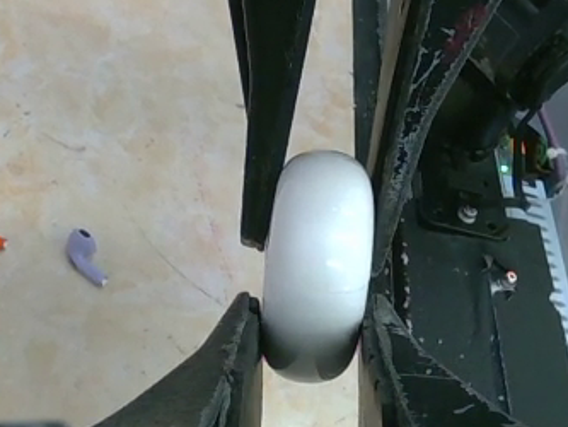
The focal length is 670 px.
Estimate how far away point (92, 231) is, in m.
0.37
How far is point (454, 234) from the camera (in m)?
0.46
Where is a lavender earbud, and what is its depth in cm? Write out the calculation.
Pixel: (81, 243)
Endpoints: (75, 229), (92, 283)
Size in the image = sqrt((92 - 75)^2 + (283 - 229)^2) = 57 px
Actual size ≈ 3.0 cm
Distance from the camera = focal length * actual size / size in the image = 670 * 3.0 / 57 = 35.3 cm
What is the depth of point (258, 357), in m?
0.12
